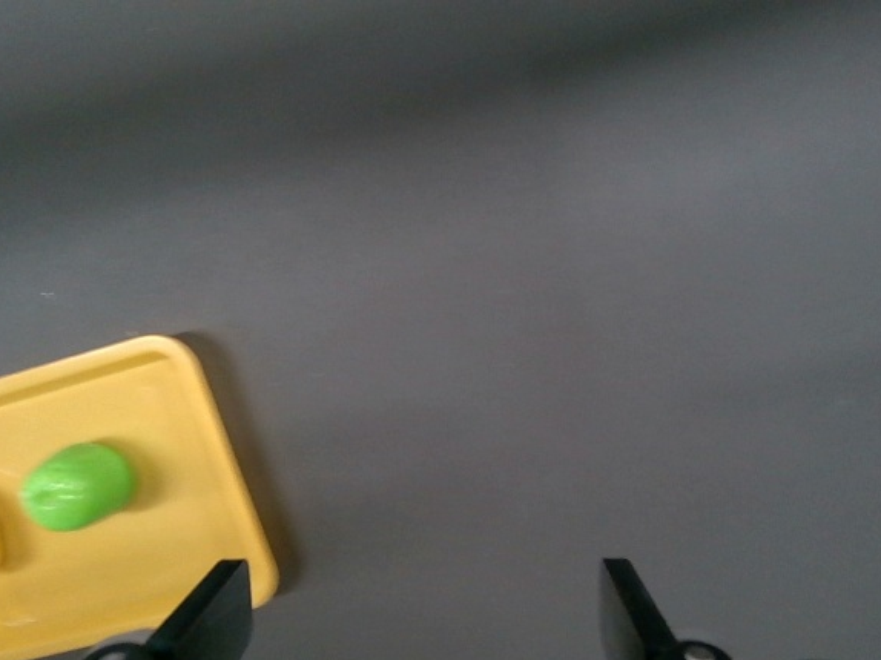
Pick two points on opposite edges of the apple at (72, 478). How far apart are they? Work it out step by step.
Physical span ≈ 6.8 cm
Edges: (59, 451), (93, 522)
Apparent span = √((93 - 59)² + (522 - 451)²) = 79 px
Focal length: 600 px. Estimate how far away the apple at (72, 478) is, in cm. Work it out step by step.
Distance = focal length × physical span / apparent span = 600 × 6.8 / 79 = 51.6 cm
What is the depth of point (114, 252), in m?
0.505
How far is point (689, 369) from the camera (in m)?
0.507
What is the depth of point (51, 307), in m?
0.519
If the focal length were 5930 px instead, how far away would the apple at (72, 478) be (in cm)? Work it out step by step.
Distance = focal length × physical span / apparent span = 5930 × 6.8 / 79 = 510.4 cm
